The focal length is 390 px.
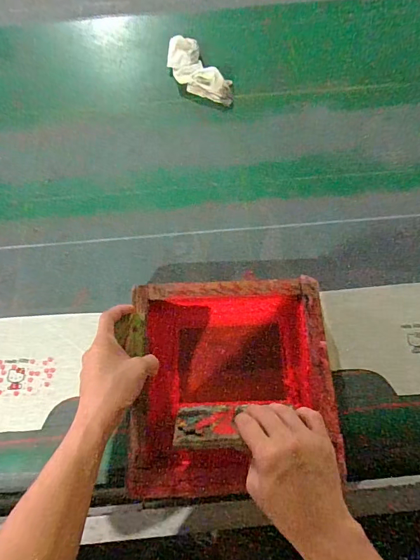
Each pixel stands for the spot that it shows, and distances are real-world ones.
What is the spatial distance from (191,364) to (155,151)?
1.201 ft

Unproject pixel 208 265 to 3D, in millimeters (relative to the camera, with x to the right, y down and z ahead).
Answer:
(-2, -22, 586)

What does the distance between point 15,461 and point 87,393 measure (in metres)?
0.190

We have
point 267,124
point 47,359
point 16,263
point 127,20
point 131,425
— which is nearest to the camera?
point 131,425

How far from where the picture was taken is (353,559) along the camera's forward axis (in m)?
0.331

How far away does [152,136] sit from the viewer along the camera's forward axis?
67.3 cm

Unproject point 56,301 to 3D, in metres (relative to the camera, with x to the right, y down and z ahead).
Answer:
(-0.226, 0.032, 0.571)

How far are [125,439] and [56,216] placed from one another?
13.92 inches

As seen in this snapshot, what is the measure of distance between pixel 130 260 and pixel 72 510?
332 millimetres

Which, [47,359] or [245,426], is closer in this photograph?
[245,426]

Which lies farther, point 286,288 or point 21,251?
point 21,251

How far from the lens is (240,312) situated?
54.8cm

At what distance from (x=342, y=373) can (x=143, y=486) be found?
0.970 ft

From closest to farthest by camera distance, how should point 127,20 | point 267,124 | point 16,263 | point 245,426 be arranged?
1. point 245,426
2. point 16,263
3. point 267,124
4. point 127,20

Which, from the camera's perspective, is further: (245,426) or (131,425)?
(131,425)

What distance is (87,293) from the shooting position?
22.62 inches

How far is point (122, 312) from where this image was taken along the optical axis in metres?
0.493

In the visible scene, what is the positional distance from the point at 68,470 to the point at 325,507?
0.239m

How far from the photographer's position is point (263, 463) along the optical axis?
358 mm

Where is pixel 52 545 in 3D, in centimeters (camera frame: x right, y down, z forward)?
(-13.8, 23.4, 34.3)

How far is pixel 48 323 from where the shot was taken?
0.559m

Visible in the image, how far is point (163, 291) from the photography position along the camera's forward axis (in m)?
0.530

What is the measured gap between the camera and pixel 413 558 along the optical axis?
2.929ft
